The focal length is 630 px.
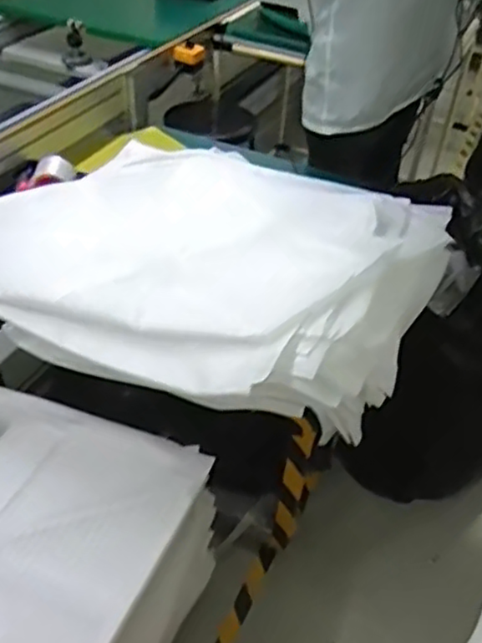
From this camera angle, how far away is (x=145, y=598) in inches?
42.91

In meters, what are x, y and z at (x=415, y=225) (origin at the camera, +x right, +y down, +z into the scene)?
(0.409, -0.210, 1.522)

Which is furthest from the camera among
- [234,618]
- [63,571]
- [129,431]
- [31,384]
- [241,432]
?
[31,384]

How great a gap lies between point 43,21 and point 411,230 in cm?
185.8

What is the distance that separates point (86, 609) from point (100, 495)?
23.9 centimetres

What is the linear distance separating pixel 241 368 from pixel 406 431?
993 millimetres

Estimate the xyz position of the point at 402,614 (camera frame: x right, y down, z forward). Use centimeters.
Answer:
(44.5, 81.2, 162.9)

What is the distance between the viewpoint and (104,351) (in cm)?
120.1

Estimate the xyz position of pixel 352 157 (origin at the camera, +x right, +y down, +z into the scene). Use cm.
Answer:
(33.9, -47.1, 199.6)

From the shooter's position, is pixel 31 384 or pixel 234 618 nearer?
pixel 234 618

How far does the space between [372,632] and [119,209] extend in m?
1.227

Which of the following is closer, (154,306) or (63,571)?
(63,571)

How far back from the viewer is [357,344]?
3.689ft

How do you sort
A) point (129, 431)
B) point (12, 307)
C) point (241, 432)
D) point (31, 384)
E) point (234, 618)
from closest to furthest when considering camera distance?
point (12, 307)
point (129, 431)
point (234, 618)
point (241, 432)
point (31, 384)

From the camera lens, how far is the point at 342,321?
3.808 ft

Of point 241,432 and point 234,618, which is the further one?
point 241,432

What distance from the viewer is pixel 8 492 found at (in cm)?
119.8

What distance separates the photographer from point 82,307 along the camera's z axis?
1235 millimetres

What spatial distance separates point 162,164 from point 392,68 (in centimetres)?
68.0

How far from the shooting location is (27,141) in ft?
5.749

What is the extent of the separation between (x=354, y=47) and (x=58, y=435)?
1234 mm

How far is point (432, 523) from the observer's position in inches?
75.74

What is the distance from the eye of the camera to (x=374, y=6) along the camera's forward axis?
1.678 meters
